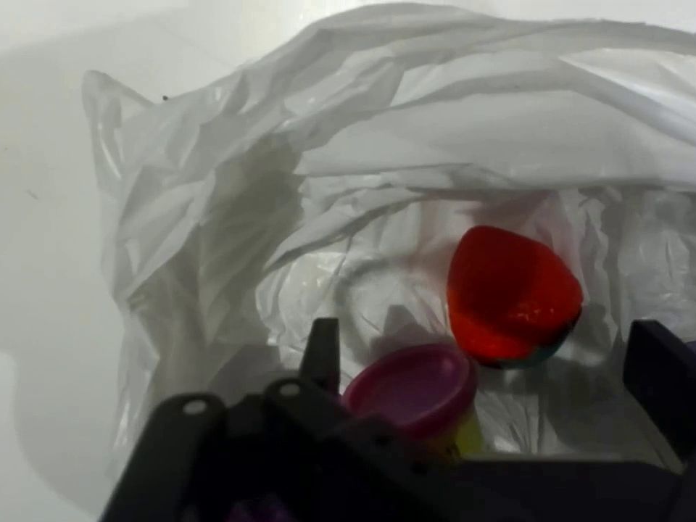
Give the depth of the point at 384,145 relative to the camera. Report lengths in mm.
Roughly 159 mm
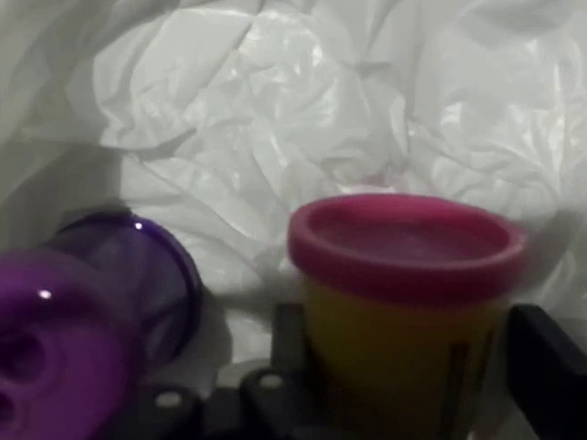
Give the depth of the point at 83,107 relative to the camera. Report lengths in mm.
Roughly 167 mm
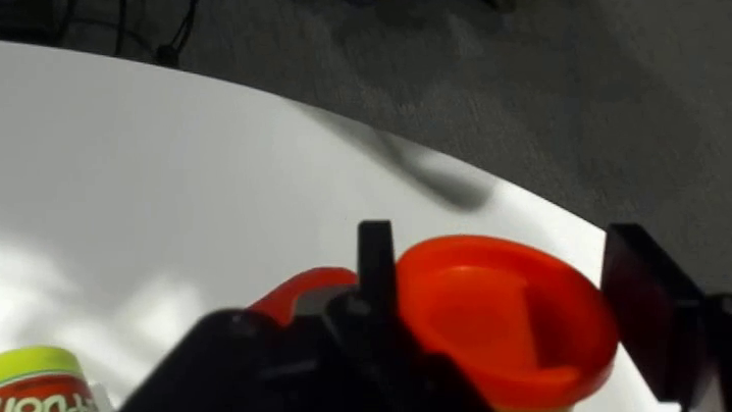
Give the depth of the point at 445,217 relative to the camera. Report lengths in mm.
Roughly 315 mm
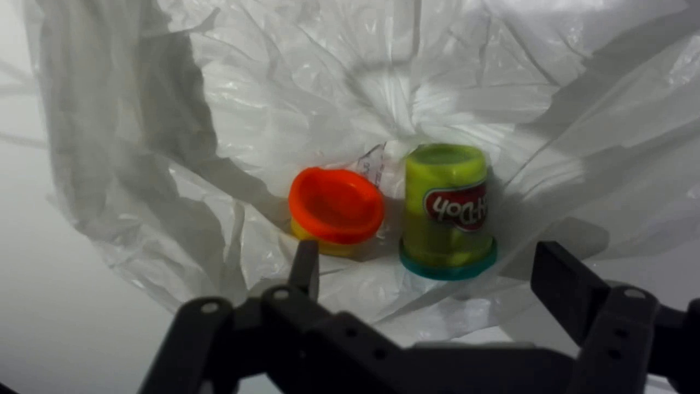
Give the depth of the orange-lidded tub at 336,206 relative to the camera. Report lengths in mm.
Roughly 217 mm
